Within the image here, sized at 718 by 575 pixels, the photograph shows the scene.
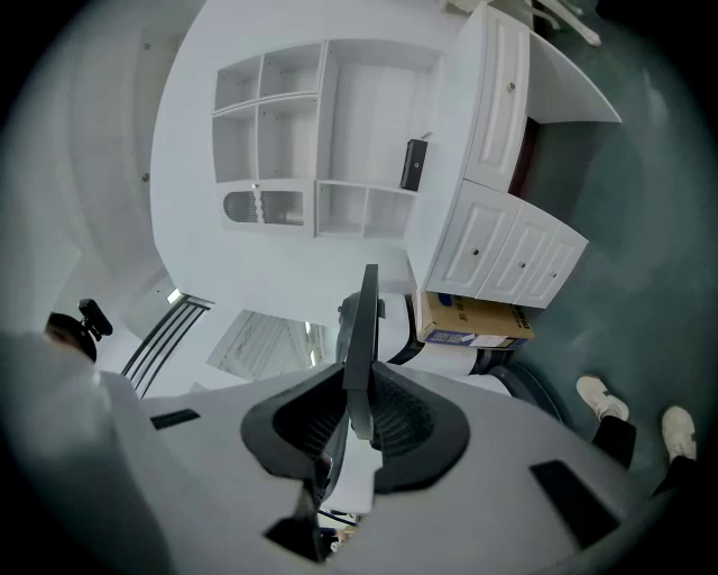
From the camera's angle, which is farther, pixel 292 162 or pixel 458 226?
pixel 292 162

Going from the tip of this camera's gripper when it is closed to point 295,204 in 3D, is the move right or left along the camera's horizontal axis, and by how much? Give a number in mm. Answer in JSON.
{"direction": "left", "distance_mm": 323}

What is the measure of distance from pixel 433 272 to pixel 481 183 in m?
0.307

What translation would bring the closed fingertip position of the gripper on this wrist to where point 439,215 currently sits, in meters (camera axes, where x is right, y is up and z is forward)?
(0.259, 0.275, 0.386)

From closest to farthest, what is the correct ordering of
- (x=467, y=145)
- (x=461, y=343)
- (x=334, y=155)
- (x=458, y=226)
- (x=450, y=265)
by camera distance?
(x=467, y=145) < (x=458, y=226) < (x=450, y=265) < (x=461, y=343) < (x=334, y=155)

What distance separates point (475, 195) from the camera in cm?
38.2

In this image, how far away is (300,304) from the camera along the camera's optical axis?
5.420 ft

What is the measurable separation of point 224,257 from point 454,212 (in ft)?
5.994

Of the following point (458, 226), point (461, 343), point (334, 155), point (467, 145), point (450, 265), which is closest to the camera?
point (467, 145)

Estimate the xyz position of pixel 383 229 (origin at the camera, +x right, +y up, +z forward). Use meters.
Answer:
(0.139, 0.337, 1.008)

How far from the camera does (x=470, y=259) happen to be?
1.630 feet

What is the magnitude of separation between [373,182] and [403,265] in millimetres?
606

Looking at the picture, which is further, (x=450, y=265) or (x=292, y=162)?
(x=292, y=162)

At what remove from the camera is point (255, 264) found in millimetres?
1376

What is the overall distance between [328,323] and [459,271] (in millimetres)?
1531

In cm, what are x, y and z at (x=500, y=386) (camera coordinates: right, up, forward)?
(65.6, -48.0, 58.3)

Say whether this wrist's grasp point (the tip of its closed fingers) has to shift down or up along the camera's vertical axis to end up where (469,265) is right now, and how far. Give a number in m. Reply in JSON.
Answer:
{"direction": "up", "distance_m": 0.116}

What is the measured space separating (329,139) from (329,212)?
1.364ft

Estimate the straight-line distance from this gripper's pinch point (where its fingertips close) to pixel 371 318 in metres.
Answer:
0.036

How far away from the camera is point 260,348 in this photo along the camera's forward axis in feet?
8.275

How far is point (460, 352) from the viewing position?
2.707 ft

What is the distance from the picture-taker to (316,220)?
2.717 feet

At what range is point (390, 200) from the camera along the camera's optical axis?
935 mm

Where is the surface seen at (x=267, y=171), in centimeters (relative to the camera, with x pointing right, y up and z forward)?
(-50.1, 61.0, 74.6)

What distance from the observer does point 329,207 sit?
95.8cm

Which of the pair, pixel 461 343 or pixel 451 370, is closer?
pixel 461 343

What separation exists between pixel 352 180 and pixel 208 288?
2.122 meters
